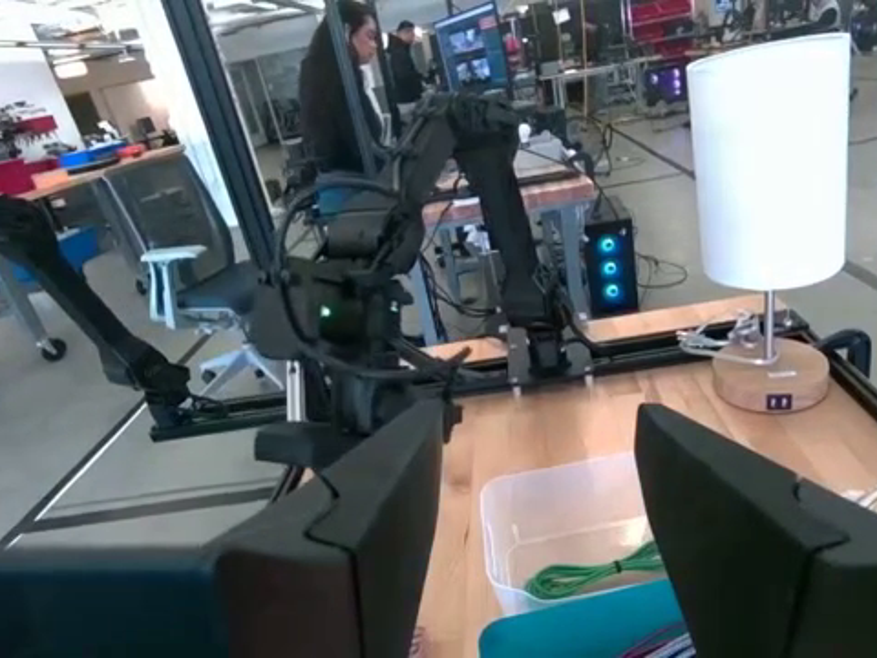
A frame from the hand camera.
Query: Fingertips: closer than 30 centimeters to the teal bin at <587, 629>? (Y/N)
Result: N
